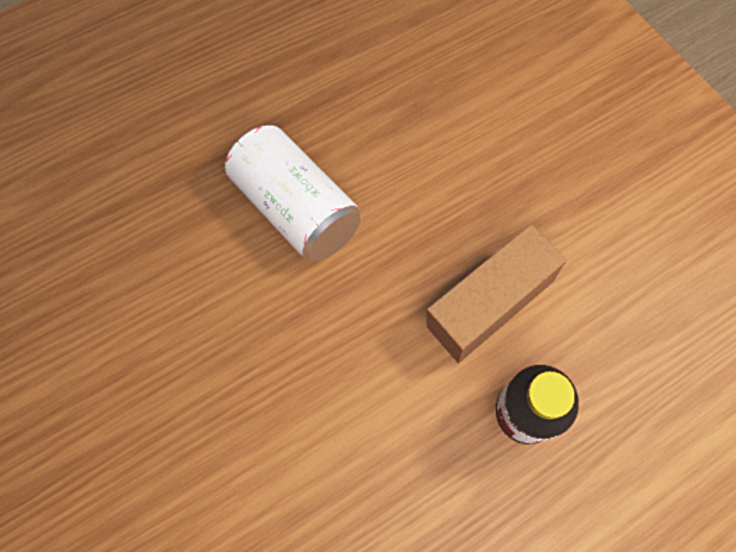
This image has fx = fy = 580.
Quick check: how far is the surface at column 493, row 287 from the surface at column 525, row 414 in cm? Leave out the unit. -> 10.6
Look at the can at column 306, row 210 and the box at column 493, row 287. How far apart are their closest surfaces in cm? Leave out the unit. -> 10.9
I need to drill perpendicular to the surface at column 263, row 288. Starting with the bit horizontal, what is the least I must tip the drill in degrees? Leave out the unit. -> 90
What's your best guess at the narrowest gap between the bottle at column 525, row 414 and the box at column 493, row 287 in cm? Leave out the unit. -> 4.1
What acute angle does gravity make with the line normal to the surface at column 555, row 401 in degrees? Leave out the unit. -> 0
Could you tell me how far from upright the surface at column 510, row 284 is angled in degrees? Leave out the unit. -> 90
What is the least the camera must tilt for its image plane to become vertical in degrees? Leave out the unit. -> 70
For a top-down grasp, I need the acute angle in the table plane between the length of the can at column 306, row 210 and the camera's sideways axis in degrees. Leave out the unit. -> 49
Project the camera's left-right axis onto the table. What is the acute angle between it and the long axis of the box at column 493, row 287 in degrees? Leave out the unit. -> 38
